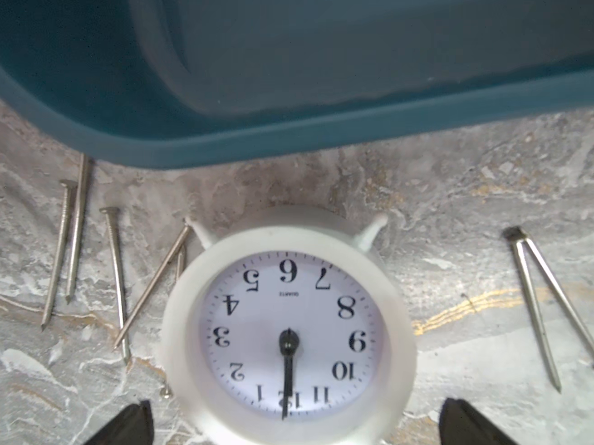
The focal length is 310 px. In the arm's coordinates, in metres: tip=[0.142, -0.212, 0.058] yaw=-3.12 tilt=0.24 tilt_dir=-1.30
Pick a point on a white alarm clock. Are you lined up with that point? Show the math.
White alarm clock: pixel (290, 345)
Spot straight below the gripper: (300, 377)
Offset right in the picture ≈ -0.004 m
Offset up in the picture ≈ 0.012 m
Picture right, in the arm's axes = (cos(yaw), sin(yaw)) = (cos(-3.12), sin(-3.12)) = (-1.000, -0.022)
Picture up, in the arm's axes = (-sin(yaw), cos(yaw)) = (0.022, -1.000)
Move = offset right × picture right + offset up × picture up = -0.004 × (-1.000, -0.022) + 0.012 × (0.022, -1.000) = (0.004, -0.012) m
Target = tip + move = (0.142, -0.212) + (0.004, -0.012) = (0.146, -0.224) m
Length of the move = √(0.004² + (-0.012)²) = 0.013 m
Lined up (within 0.02 m)? 0.013 < 0.02, so yes
